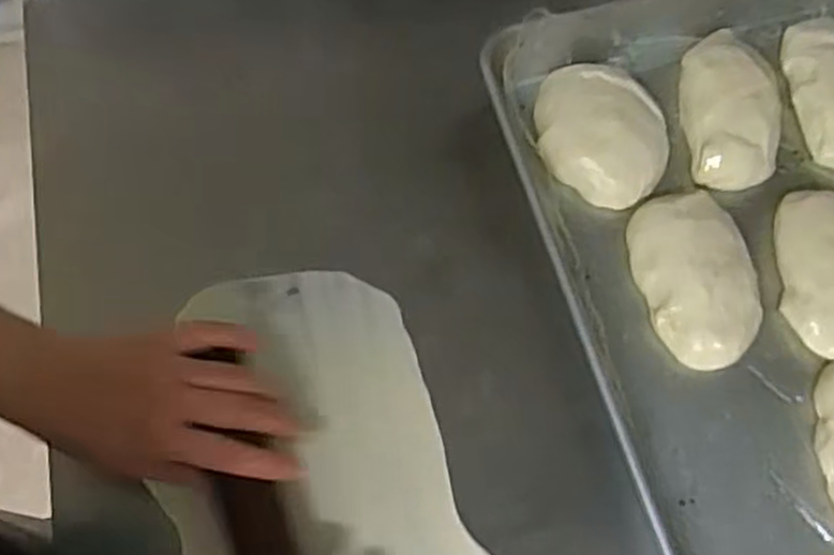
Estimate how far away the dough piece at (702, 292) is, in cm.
51.8
